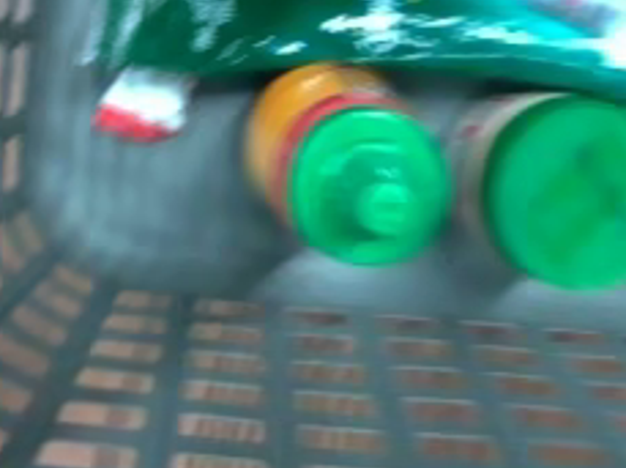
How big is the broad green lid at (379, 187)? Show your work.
True size ≈ 5.1 cm
Endpoints: (288, 187), (449, 187)
Apparent size = 449 - 288 = 161 px
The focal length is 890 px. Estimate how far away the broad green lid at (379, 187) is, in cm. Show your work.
Distance from the camera = focal length · true size / apparent size = 890 · 5.1 / 161 = 28.2 cm
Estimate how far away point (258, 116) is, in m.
0.329
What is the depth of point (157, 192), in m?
0.370
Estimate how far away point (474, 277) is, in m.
0.383
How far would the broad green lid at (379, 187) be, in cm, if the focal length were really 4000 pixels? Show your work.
Distance from the camera = focal length · true size / apparent size = 4000 · 5.1 / 161 = 126.7 cm
